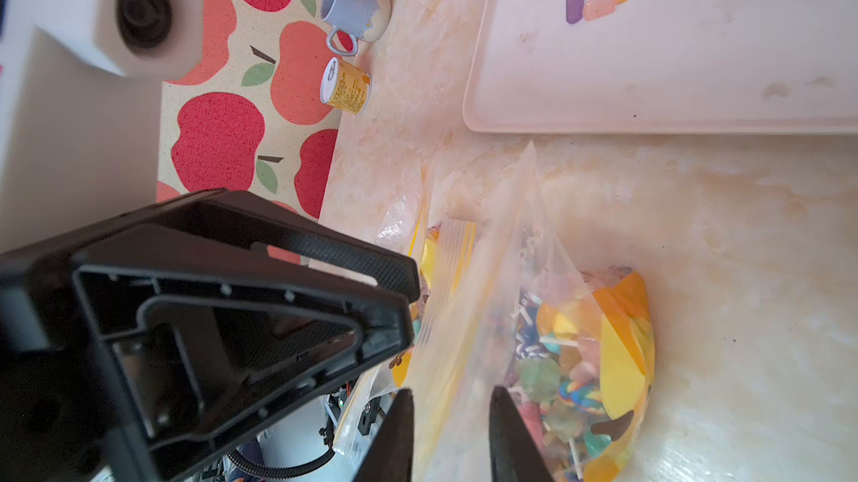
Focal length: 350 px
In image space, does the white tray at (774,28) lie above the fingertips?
Yes.
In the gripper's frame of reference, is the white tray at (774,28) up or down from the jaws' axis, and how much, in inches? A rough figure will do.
It's 3 in up in the gripper's frame.
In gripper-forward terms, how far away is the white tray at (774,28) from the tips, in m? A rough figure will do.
About 0.15 m along the axis.
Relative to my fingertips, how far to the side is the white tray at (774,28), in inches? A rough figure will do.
Looks like 7 in to the right.
